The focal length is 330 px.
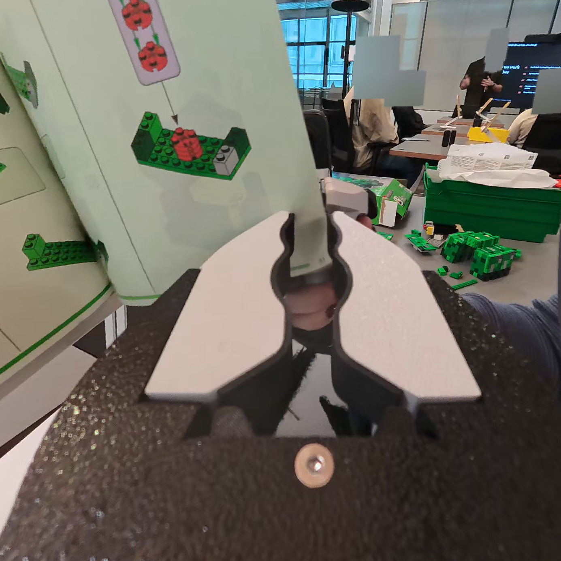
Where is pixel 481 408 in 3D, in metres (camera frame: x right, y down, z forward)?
(0.038, 0.023, 0.062)

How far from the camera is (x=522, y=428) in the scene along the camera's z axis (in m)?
0.059

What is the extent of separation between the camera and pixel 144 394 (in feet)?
0.229

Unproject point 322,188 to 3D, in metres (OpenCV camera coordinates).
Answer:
(0.022, -0.048, 0.155)

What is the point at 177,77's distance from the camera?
4.86 inches

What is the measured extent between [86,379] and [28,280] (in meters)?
0.132

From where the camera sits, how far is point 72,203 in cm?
19.0

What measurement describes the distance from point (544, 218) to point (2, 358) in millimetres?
880

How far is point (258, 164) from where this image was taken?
13.2 cm

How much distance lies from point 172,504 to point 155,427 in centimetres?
1.5

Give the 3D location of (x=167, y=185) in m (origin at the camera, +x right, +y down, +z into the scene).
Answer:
(-0.051, -0.046, 0.152)

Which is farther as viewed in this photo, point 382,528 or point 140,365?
point 140,365

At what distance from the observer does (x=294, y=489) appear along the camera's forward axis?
52 millimetres

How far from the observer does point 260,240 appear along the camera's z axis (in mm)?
108

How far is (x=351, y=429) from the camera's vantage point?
1.088 feet

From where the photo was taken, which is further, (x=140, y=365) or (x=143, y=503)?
(x=140, y=365)

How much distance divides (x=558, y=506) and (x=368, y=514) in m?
0.029

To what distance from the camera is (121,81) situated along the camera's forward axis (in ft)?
0.438
